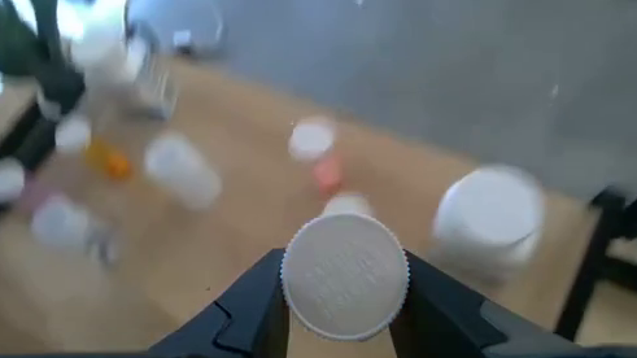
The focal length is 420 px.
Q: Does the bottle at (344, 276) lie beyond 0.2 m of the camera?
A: no
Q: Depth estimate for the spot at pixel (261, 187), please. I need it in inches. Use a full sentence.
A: Relative to the camera, the spot at pixel (261, 187) sits at a depth of 12.6 in.
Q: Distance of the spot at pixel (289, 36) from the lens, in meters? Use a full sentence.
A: The z-distance from the camera to the spot at pixel (289, 36) is 1.723 m.
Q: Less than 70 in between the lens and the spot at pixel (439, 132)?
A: yes
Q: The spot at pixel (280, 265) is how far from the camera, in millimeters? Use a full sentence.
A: Along the camera's viewing axis, the spot at pixel (280, 265) is 92 mm out.
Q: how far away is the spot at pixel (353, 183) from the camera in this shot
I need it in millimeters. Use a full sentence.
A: Looking through the camera, the spot at pixel (353, 183) is about 307 mm away.
